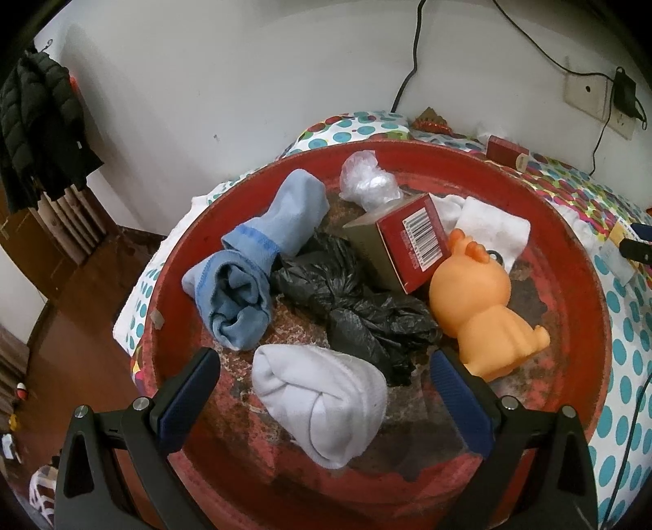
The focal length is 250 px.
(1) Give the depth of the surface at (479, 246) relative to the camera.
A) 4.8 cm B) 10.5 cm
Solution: B
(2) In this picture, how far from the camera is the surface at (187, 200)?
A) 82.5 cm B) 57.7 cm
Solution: A
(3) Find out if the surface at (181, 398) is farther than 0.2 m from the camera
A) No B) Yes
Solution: A
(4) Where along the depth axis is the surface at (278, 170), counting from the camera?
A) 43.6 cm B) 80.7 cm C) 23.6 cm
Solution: C
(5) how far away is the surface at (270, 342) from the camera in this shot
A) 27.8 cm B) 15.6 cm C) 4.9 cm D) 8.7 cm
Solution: B
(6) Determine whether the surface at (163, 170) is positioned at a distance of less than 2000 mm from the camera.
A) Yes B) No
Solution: A
